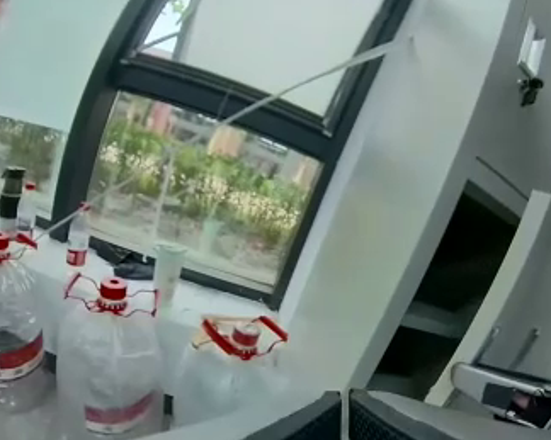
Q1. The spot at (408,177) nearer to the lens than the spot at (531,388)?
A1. No.

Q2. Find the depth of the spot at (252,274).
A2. 105.0 cm from the camera.

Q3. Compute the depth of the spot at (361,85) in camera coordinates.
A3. Its depth is about 87.4 cm.

